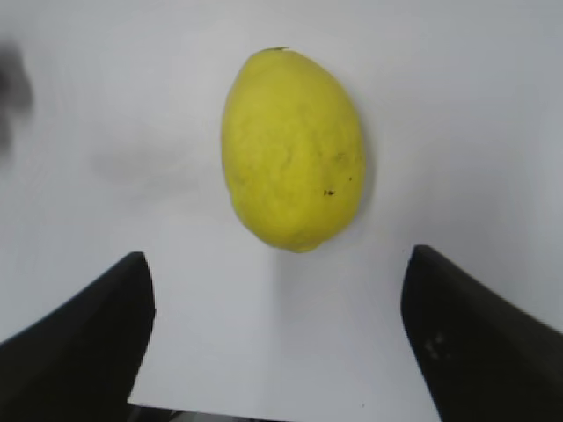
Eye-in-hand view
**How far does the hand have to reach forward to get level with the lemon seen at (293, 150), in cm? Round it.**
Approx. 5 centimetres.

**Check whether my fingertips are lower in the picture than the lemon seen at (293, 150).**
Yep.

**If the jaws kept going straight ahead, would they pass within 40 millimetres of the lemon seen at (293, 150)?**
yep

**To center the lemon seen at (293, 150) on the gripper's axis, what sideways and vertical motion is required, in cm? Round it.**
1 centimetre right, 2 centimetres up.

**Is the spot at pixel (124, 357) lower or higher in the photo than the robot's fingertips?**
In the photo, the spot at pixel (124, 357) appears lower than the robot's fingertips.

